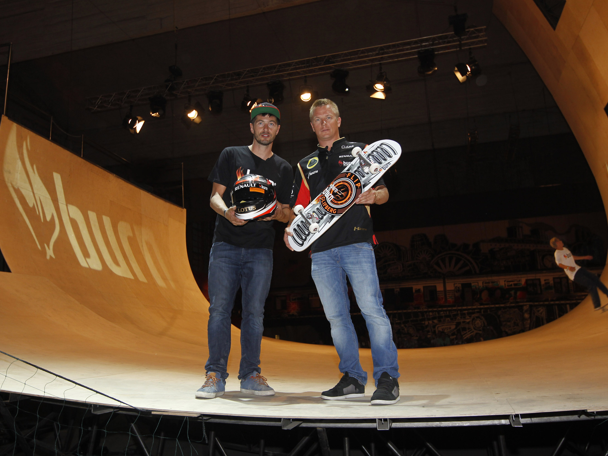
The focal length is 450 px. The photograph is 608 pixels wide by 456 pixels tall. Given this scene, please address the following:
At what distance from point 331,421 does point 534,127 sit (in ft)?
41.3

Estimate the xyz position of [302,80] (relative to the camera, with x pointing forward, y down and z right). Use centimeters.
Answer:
(1042, -341, -3)

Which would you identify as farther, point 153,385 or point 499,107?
point 499,107

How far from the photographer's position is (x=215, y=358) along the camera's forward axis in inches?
80.2

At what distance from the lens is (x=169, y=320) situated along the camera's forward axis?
598 centimetres

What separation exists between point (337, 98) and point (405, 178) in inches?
120

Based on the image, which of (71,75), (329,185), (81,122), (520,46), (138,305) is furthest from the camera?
(81,122)

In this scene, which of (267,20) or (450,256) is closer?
(267,20)

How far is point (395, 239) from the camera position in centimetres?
1271

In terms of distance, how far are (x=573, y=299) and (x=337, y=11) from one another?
28.7 ft

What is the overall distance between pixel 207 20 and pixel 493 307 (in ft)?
30.6

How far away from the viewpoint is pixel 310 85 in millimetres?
9949

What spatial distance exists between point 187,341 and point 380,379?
3.65 m

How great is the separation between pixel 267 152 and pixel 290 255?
11556 mm

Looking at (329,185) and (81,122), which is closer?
(329,185)

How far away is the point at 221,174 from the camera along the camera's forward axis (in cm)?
225

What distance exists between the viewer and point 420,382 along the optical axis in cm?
239

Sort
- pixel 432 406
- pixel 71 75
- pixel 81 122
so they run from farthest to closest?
1. pixel 81 122
2. pixel 71 75
3. pixel 432 406

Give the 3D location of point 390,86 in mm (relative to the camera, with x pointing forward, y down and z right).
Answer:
(8963, -2803, 1711)

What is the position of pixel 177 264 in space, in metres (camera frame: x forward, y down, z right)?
(8.30, 0.67, -2.35)

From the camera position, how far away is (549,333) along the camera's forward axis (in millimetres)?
5562

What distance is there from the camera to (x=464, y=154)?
12476 mm

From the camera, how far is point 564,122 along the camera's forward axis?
11.8m
